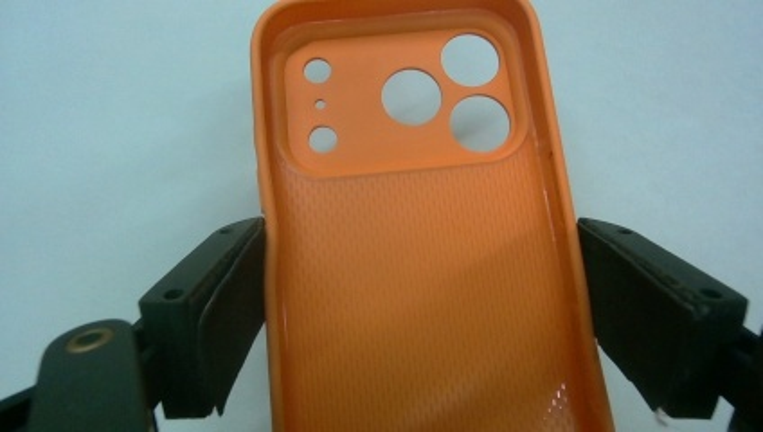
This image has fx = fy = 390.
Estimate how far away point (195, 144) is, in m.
0.158
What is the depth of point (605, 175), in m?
0.149
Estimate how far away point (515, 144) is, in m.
0.092
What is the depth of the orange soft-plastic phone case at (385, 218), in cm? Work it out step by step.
Physical size ≈ 6.8 cm
Opposite edges: (266, 226), (571, 208)
Size in the image = √((571 - 266)² + (226 - 208)²) = 306 px
Depth = focal length × physical size / size in the image = 390 × 6.8 / 306 = 8.7 cm
